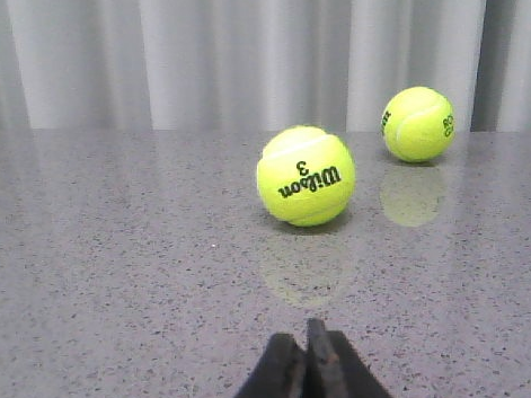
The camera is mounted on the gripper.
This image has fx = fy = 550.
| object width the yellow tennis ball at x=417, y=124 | 65 mm |
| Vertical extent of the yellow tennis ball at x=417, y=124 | 62 mm |
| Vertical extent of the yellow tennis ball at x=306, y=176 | 63 mm |
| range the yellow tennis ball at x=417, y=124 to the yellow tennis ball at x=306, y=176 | 178 mm |
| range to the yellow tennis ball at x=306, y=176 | 359 mm |
